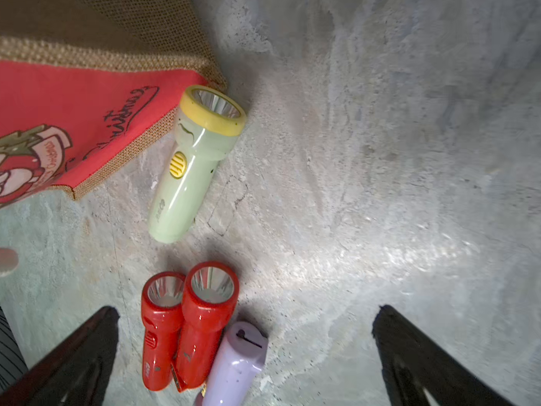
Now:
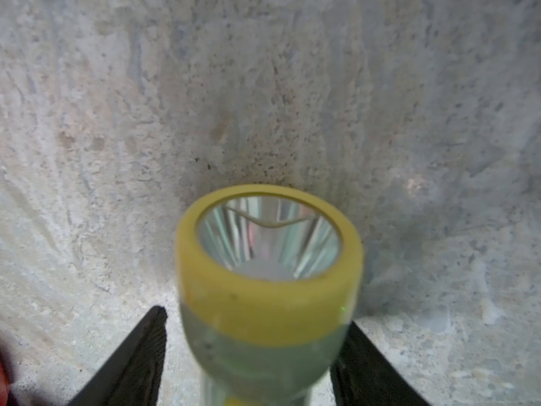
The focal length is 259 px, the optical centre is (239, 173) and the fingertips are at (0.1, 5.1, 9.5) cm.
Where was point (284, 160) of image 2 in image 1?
out of view
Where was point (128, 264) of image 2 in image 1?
[375, 235]
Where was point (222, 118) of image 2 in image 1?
[500, 159]
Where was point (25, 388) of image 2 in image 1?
[239, 301]
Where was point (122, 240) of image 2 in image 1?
[378, 219]
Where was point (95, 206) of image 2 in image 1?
[368, 193]
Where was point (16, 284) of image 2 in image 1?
[275, 230]
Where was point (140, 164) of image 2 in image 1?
[418, 175]
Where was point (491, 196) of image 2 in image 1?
out of view
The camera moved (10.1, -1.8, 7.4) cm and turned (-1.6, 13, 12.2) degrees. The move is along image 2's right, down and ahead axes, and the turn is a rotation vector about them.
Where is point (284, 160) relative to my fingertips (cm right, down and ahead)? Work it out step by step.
Match in image 1: out of view, so can't triangulate
Depth by eye: about 8.4 cm
Right of the camera = (x - centre x) * depth / focal length = (284 - 239) * 8.4 / 259 = 1.5 cm
Down from the camera = (y - centre y) * depth / focal length = (160 - 173) * 8.4 / 259 = -0.4 cm
From the fingertips = (right, down, depth) - fingertips = (1.5, -0.4, 8.4) - (0.1, 5.1, 9.5) = (1.4, -5.5, -1.1) cm
Between the fingers? no
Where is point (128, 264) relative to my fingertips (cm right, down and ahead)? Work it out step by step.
Match in image 1: (375, 235)
Lens distortion: small
Without the rotation = (375, 235) rotated by (1.6, -13, -12.2) degrees = (315, 201)
Shift in x = 315 - 128 = 187 px
Pixels from centre = 315 - 239 = 76 px
Depth = (focal length * move right - pixels from centre * move ahead) / shift = (259 * 10.1 - 76 * 7.4) / 187 = (2615.9 - 562.4) / 187 = 2053.5 / 187 = 11.0 cm
Right of the camera: about -4.8 cm
Down from the camera: about 3.6 cm
From the fingertips = (right, down, depth) - fingertips = (-4.8, 3.6, 11.0) - (0.1, 5.1, 9.5) = (-4.9, -1.5, 1.5) cm
Between the fingers? no
